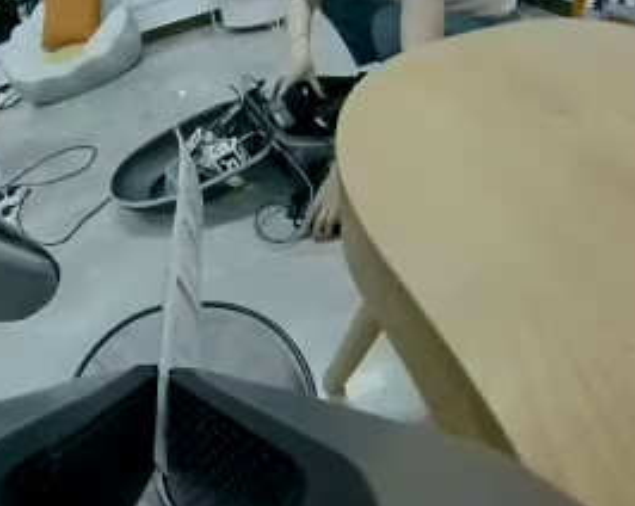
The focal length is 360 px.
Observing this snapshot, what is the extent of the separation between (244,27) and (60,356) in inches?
82.87

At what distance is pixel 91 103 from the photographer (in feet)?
4.84

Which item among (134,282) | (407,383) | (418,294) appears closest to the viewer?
(418,294)

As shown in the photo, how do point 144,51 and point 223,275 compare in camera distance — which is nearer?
point 223,275

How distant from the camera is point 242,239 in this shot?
794mm

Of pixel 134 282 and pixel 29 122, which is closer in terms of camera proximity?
pixel 134 282

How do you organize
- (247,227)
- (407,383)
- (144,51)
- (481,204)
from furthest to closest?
(144,51)
(247,227)
(407,383)
(481,204)

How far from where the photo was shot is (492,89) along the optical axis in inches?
9.83

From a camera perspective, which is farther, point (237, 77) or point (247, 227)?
point (237, 77)

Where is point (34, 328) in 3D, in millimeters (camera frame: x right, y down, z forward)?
(-587, 189, 618)

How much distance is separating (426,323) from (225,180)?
70.0cm

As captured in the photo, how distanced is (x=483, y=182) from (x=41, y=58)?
2415 mm

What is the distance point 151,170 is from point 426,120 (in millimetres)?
890

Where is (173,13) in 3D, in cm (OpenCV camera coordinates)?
(-90.9, -170.9, 207.5)

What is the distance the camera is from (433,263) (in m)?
0.15

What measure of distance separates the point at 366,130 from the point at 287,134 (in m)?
0.63

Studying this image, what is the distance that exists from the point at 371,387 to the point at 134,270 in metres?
0.53

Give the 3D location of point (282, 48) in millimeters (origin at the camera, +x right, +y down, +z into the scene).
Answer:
(-116, -1006, 1655)

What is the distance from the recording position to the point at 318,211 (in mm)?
784

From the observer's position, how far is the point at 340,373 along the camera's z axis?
52.8 centimetres

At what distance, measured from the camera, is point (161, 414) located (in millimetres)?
100

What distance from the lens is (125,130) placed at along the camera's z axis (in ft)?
3.98

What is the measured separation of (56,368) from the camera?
1.858ft
